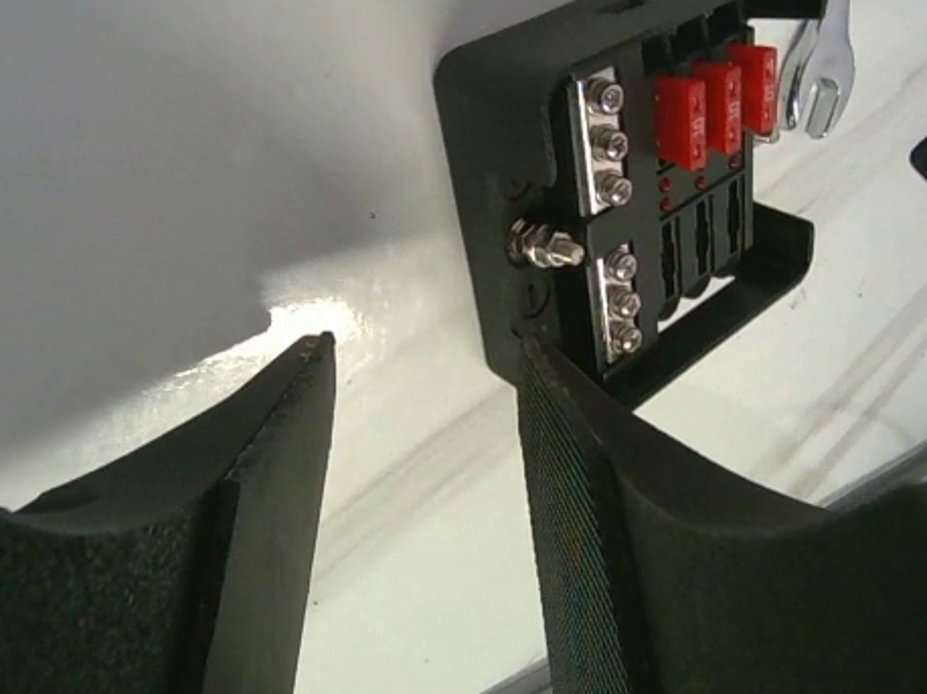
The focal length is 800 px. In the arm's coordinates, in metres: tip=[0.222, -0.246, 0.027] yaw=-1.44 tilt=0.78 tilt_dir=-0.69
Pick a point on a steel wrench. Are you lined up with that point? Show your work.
Steel wrench: pixel (818, 67)
Going straight down, the gripper lands at: (335, 304)
Error right in the image ≈ 0.165 m
Error up in the image ≈ 0.036 m
Image right, in the arm's axes = (cos(yaw), sin(yaw)) = (cos(-1.44), sin(-1.44)) = (0.130, -0.991)
Image up, in the arm's axes = (-sin(yaw), cos(yaw)) = (0.991, 0.130)
Move = error right × image right + error up × image up = 0.165 × (0.130, -0.991) + 0.036 × (0.991, 0.130) = (0.057, -0.159) m
Goal = tip + move = (0.222, -0.246) + (0.057, -0.159) = (0.279, -0.405) m
Distance to move = √(0.057² + (-0.159)²) = 0.169 m
Lined up (within 0.02 m)? 0.169 ≥ 0.02, so no
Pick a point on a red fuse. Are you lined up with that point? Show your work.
Red fuse: pixel (679, 98)
Going straight down, the gripper lands at: (335, 304)
Error right in the image ≈ 0.063 m
Error up in the image ≈ 0.041 m
Image right, in the arm's axes = (cos(yaw), sin(yaw)) = (cos(-1.44), sin(-1.44)) = (0.130, -0.991)
Image up, in the arm's axes = (-sin(yaw), cos(yaw)) = (0.991, 0.130)
Move = error right × image right + error up × image up = 0.063 × (0.130, -0.991) + 0.041 × (0.991, 0.130) = (0.049, -0.057) m
Goal = tip + move = (0.222, -0.246) + (0.049, -0.057) = (0.271, -0.303) m
Distance to move = √(0.049² + (-0.057)²) = 0.075 m
Lined up (within 0.02 m)? 0.075 ≥ 0.02, so no
